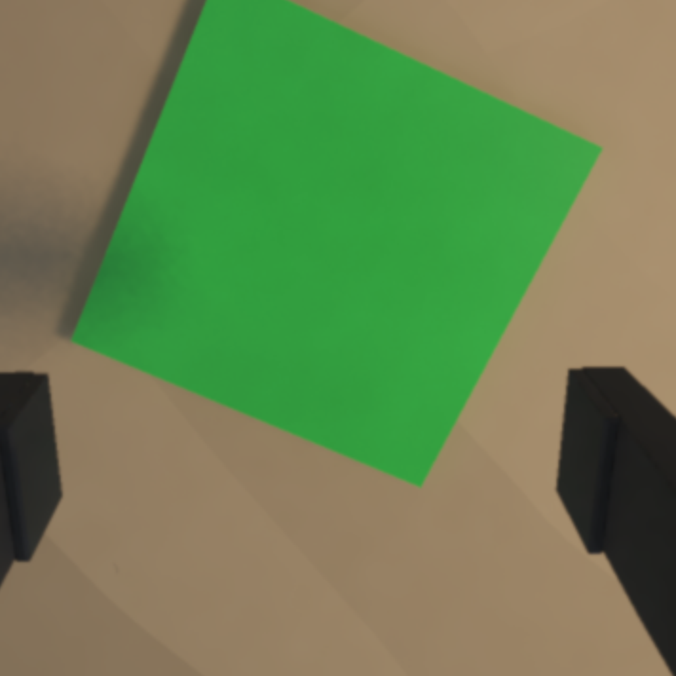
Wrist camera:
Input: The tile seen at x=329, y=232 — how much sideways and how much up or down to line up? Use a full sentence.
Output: The planar move that aligns the end effector with the tile seen at x=329, y=232 is 5mm to the right and 9mm up.
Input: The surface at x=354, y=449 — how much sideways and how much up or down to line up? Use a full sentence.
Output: The planar move that aligns the end effector with the surface at x=354, y=449 is 12mm to the right and 49mm down.
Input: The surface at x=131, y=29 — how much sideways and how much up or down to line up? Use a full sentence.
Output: The planar move that aligns the end effector with the surface at x=131, y=29 is 42mm to the left and 57mm up.
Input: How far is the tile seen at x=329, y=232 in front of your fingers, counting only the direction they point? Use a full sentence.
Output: Counting only the direction the gripper points, the tile seen at x=329, y=232 is ahead of the jaw tips by 77mm.
